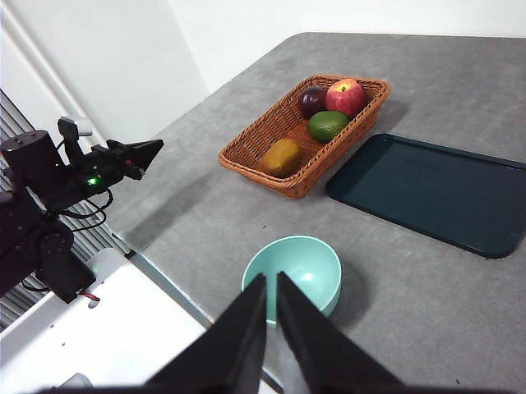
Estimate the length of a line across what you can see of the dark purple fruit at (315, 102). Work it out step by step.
Real size ≈ 5.1 cm
Endpoints: (298, 102), (325, 102)
Size in pixels = 325 − 298 = 27 px
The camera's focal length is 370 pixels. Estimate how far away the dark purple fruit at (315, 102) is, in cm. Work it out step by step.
Depth = focal length × real size / size in pixels = 370 × 5.1 / 27 = 69.9 cm
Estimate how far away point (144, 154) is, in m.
0.60
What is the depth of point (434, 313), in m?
0.40
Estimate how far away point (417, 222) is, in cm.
48.9
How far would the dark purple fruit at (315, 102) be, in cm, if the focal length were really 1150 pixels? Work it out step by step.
Depth = focal length × real size / size in pixels = 1150 × 5.1 / 27 = 217.2 cm
